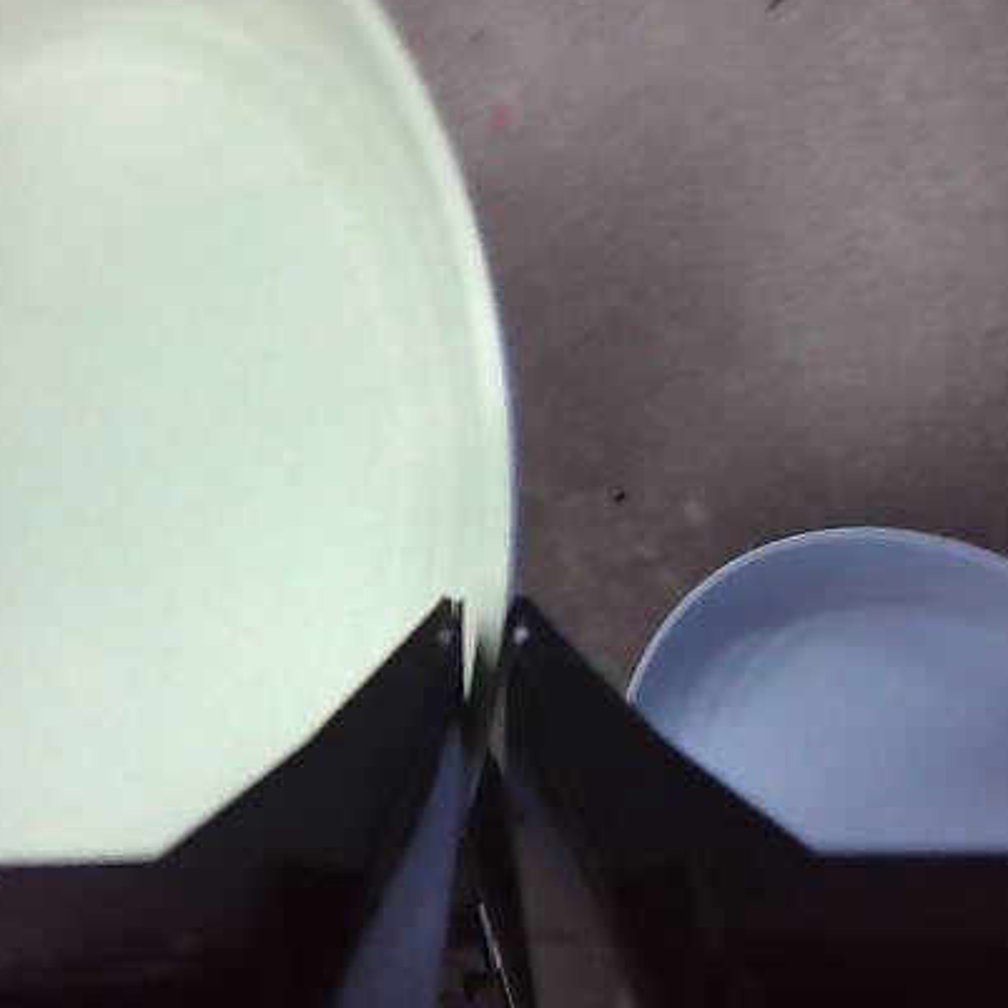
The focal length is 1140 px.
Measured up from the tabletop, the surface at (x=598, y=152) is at 0 mm.
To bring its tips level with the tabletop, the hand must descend 198 mm.
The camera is 279 mm above the tabletop.
